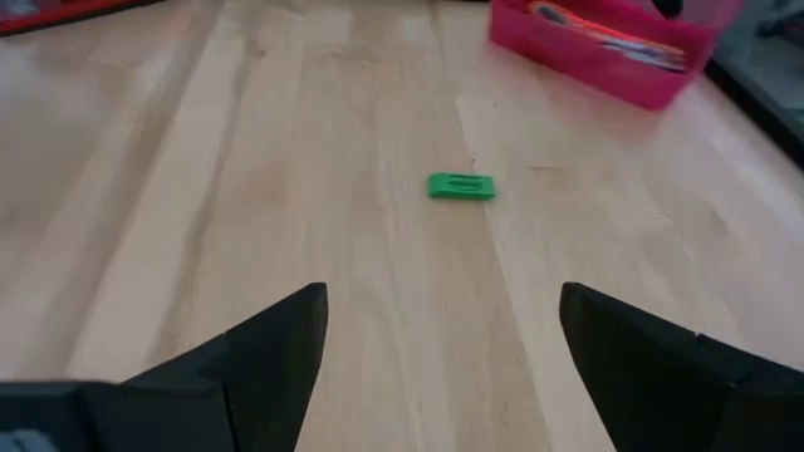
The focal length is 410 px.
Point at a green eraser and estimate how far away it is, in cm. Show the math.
Pixel: (456, 186)
Edge pixels: (429, 186), (493, 186)
Size in pixels = 493 - 429 = 64 px
Physical size ~ 4.7 cm
Depth = focal length * physical size / size in pixels = 410 * 4.7 / 64 = 30.1 cm
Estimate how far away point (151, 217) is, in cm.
25.9
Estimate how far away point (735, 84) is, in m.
0.42
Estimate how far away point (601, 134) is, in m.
0.36
